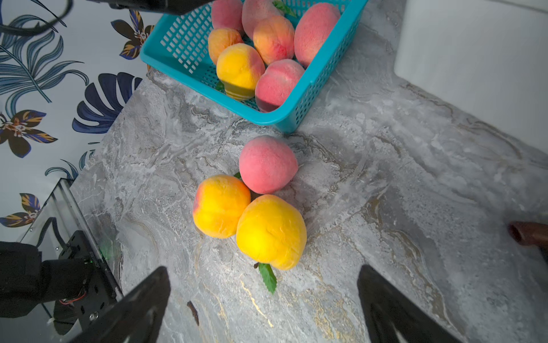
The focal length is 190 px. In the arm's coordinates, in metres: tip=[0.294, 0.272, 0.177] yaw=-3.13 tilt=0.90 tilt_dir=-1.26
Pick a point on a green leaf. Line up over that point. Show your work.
Green leaf: pixel (267, 277)
Where the gripper would land: (312, 262)
Offset right in the image ≈ -0.042 m
Offset up in the image ≈ -0.014 m
Image right, in the arm's axes = (cos(yaw), sin(yaw)) = (cos(-3.13), sin(-3.13)) = (-1.000, -0.012)
Image up, in the arm's axes = (-sin(yaw), cos(yaw)) = (0.012, -1.000)
Move = offset right · image right + offset up · image up = -0.042 · (-1.000, -0.012) + (-0.014) · (0.012, -1.000) = (0.042, 0.015) m
Goal = tip + move = (0.294, 0.272) + (0.042, 0.015) = (0.336, 0.287) m
Distance to move = √(0.042² + 0.015²) = 0.045 m
Already lined up (within 0.02 m)? 0.045 ≥ 0.02, so no
